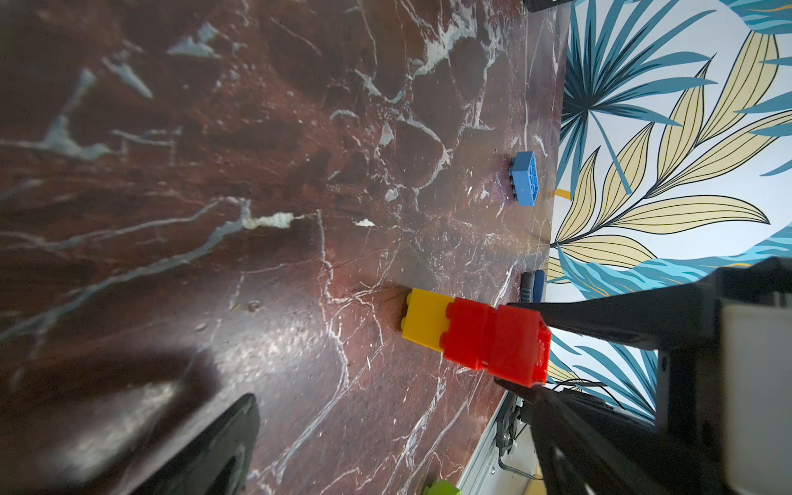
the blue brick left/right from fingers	0.160 m to the right.
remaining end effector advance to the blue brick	0.282 m.
